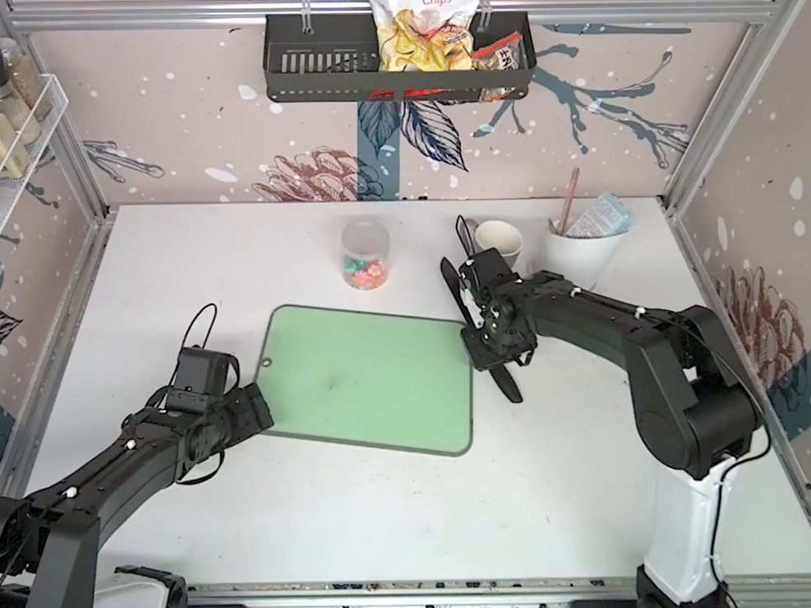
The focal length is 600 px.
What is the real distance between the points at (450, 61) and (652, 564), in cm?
68.2
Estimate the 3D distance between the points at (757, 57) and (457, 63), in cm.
52.3
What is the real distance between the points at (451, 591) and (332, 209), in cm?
72.6
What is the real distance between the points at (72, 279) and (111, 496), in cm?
76.7
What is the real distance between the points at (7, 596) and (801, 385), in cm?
106.0
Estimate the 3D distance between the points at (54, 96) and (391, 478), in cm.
76.5
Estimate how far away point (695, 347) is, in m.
0.579
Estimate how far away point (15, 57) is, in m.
0.856
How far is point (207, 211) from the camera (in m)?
1.227
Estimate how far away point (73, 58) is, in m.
1.028
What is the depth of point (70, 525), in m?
0.441
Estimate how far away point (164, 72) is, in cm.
106.2
